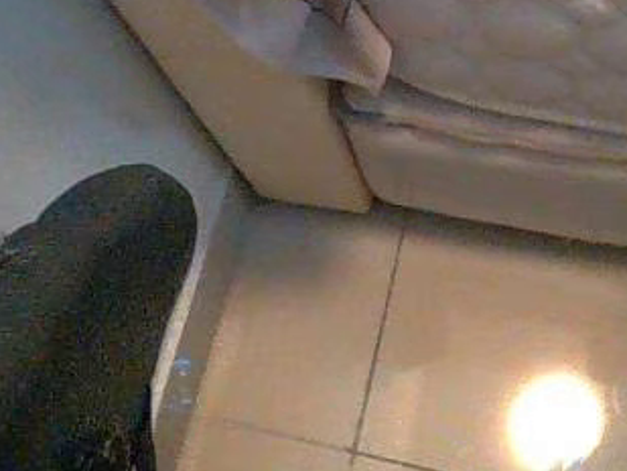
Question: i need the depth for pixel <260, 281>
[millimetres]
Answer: Around 867 millimetres.

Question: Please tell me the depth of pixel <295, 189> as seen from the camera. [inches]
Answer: I'd estimate 33.0 inches.

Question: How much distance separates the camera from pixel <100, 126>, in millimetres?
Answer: Looks like 594 millimetres.

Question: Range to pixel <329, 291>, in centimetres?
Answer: 85.3 centimetres from the camera.

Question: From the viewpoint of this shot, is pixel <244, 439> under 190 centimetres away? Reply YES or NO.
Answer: YES.

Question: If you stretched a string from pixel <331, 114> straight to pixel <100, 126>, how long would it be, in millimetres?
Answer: The distance is about 177 millimetres.

